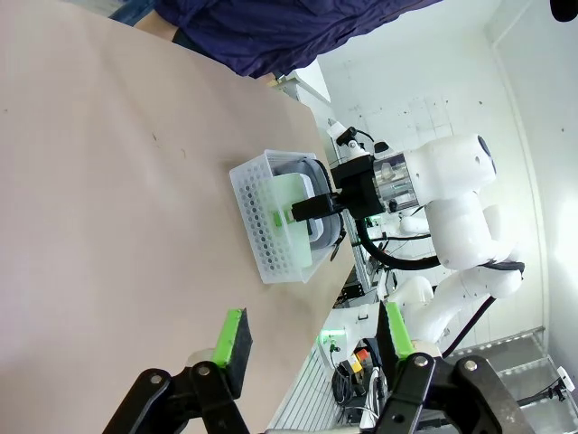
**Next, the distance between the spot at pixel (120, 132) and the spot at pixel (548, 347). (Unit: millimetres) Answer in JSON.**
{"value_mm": 4097}

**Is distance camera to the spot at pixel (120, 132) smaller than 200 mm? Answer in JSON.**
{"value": false}

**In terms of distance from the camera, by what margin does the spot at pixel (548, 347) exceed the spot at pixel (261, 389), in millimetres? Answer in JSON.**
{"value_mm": 2161}

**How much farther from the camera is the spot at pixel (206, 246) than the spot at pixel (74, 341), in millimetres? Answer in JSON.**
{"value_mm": 203}

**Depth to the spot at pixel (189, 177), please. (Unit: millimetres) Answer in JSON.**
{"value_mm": 415}

